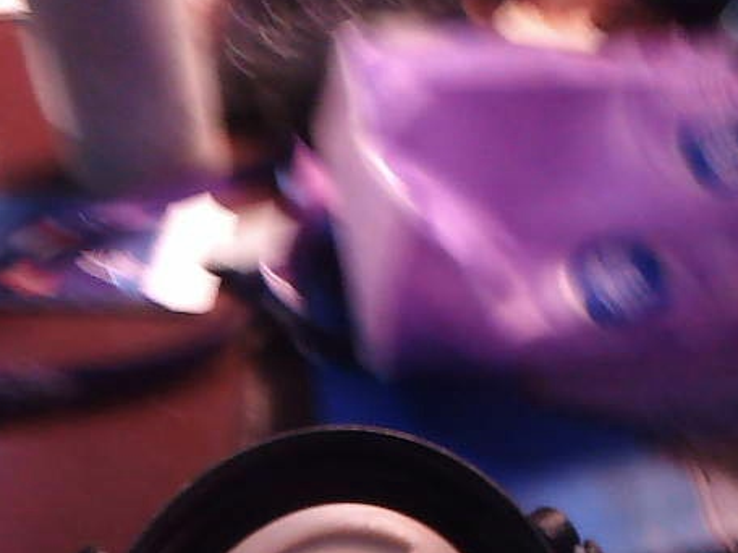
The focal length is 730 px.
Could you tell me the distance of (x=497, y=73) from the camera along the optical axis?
0.208m

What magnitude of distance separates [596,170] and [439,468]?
125 millimetres

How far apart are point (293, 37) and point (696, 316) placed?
0.269m

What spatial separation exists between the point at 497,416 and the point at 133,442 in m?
0.113

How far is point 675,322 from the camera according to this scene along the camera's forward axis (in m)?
0.203

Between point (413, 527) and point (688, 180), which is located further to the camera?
point (688, 180)

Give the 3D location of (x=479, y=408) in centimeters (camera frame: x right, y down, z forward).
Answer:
(3.4, 4.1, 22.6)

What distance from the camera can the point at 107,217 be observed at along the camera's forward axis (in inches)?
12.17

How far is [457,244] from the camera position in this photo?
187 millimetres

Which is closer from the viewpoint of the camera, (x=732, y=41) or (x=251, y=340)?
(x=251, y=340)

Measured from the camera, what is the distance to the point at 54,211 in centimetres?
31.4

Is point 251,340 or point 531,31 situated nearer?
point 251,340

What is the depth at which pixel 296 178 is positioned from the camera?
12.44 inches

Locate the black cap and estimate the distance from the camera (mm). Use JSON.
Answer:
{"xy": [345, 466], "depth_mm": 110}

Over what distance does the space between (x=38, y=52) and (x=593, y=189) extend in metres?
0.222

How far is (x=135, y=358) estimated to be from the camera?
0.247m

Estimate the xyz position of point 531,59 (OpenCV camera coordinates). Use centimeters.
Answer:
(4.7, -6.3, 21.0)

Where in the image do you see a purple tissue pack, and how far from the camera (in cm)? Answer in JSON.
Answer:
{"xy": [564, 227], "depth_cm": 20.3}

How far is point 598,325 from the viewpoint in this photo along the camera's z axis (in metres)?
0.200
